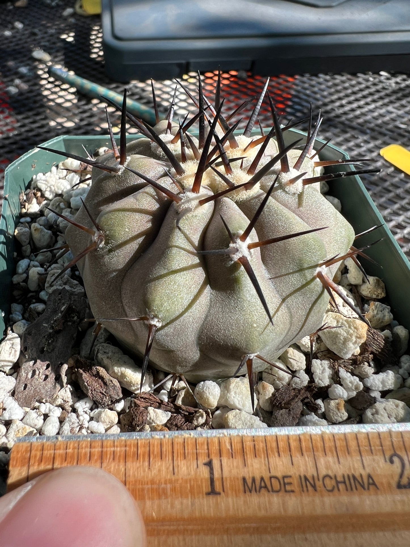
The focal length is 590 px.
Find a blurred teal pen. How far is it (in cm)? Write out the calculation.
Pixel: (105, 92)
Edge pixels: (48, 68), (164, 116)
Size in the image = sqrt((164 - 48)^2 + (116 - 68)^2) = 126 px
Real size ≈ 2.9 cm
Depth = focal length * real size / size in the image = 590 * 2.9 / 126 = 13.6 cm
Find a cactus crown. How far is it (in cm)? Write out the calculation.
Pixel: (208, 242)
Edge pixels: (47, 149), (364, 319)
Size in the image = sqrt((364 - 47)^2 + (319 - 149)^2) = 360 px
Real size ≈ 4.9 cm
Depth = focal length * real size / size in the image = 590 * 4.9 / 360 = 8.0 cm
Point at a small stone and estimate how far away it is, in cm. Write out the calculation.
Pixel: (123, 368)
Edge pixels: (96, 348), (149, 390)
Size in the image = sqrt((149 - 96)^2 + (390 - 348)^2) = 68 px
Real size ≈ 1.1 cm
Depth = focal length * real size / size in the image = 590 * 1.1 / 68 = 9.5 cm
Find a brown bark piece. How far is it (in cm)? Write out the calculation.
Pixel: (48, 348)
Edge pixels: (28, 406), (68, 293)
Size in the image = sqrt((68 - 28)^2 + (406 - 293)^2) = 120 px
Real size ≈ 2.0 cm
Depth = focal length * real size / size in the image = 590 * 2.0 / 120 = 9.8 cm
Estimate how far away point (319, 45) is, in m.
0.142
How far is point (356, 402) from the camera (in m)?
0.096
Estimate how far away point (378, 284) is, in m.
0.108
